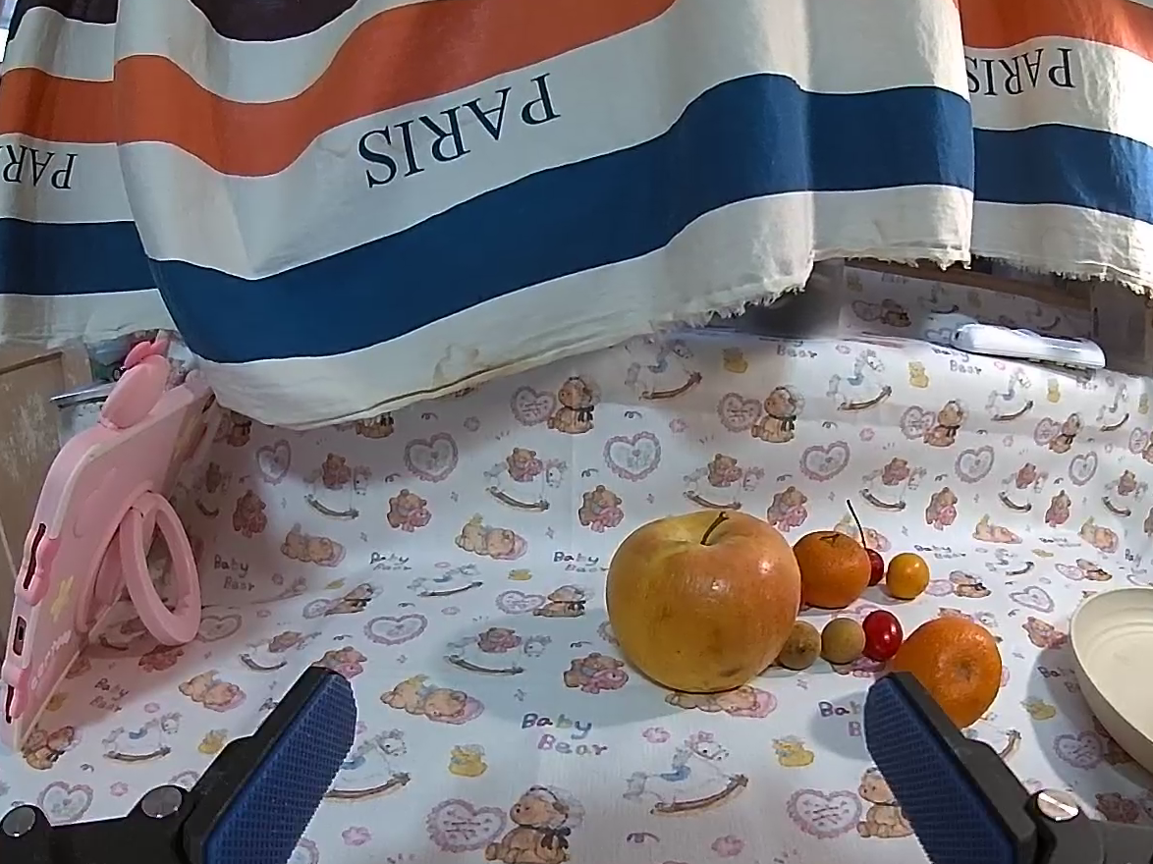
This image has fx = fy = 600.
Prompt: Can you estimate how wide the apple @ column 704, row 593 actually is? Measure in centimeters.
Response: 8.7 cm

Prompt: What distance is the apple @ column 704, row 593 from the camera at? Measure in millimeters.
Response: 242 mm

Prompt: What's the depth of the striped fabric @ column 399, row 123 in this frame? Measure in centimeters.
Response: 29.1 cm

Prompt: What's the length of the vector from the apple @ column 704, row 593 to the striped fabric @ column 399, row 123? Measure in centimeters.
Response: 30.9 cm

